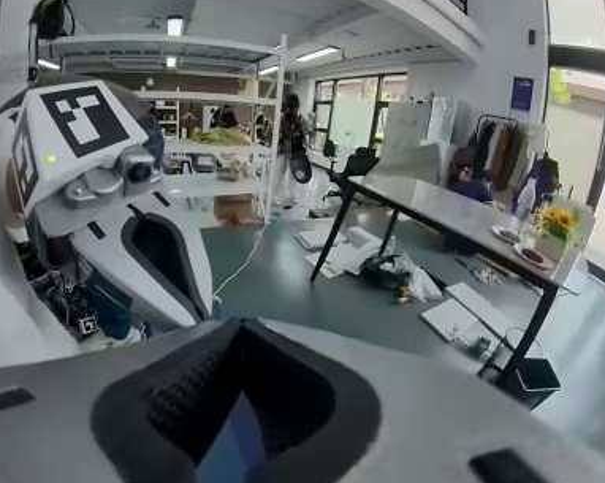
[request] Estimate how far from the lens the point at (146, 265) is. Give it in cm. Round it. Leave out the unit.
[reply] 13
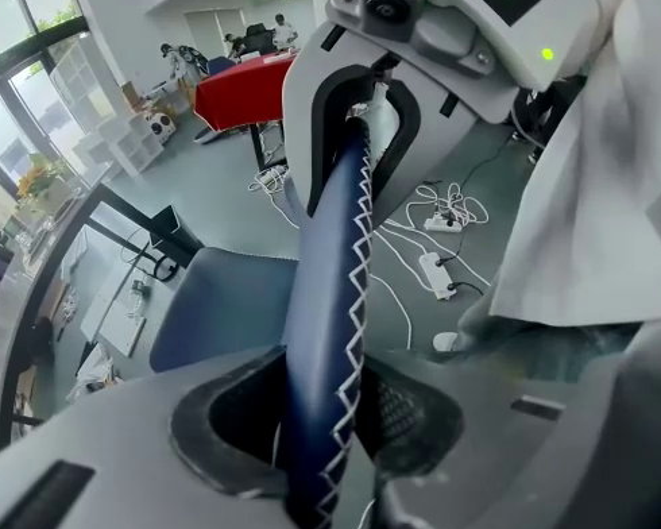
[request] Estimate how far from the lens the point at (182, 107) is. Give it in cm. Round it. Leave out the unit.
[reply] 283
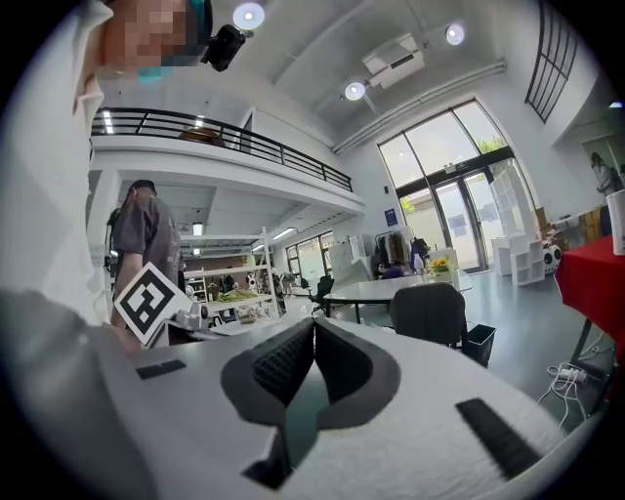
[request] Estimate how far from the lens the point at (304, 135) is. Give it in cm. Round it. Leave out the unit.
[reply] 387
